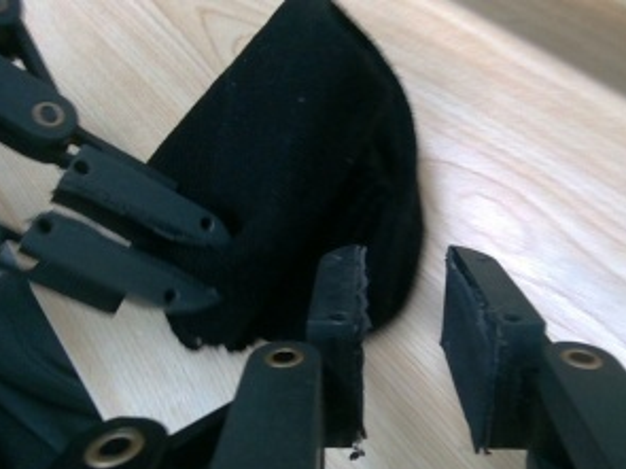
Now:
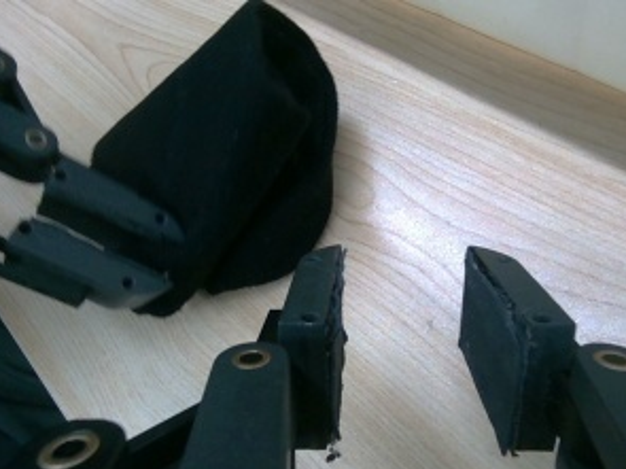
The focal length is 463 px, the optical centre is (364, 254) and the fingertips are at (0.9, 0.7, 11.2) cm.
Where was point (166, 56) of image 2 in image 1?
[256, 28]
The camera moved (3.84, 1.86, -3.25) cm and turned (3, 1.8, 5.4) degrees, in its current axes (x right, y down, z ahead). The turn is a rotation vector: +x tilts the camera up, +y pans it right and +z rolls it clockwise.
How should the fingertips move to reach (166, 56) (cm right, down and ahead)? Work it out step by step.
Same point in image 1: (256, 28)
Lens distortion: small
Corrected for the turn = (256, 28) rotated by (-3, -1.8, -5.4) degrees = (224, 67)
Shift in x = 224 - 166 = 58 px
Pixels from centre = 224 - 364 = -140 px
Depth = (focal length · move right - pixels from centre · move ahead) / shift = (463 · 3.84 - (-140) · (-3.25)) / 58 = (1777.92 - 455) / 58 = 1322.92 / 58 = 22.8 cm
Right of the camera = (x - centre x) · depth / focal length = (166 - 364) · 22.8 / 463 = -9.8 cm
Down from the camera = (y - centre y) · depth / focal length = (56 - 254) · 22.8 / 463 = -9.8 cm
From the fingertips = (right, down, depth) - fingertips = (-9.8, -9.8, 22.8) - (0.9, 0.7, 11.2) = (-10.7, -10.5, 11.6) cm
If I closed now, would that point be between the fingertips? no
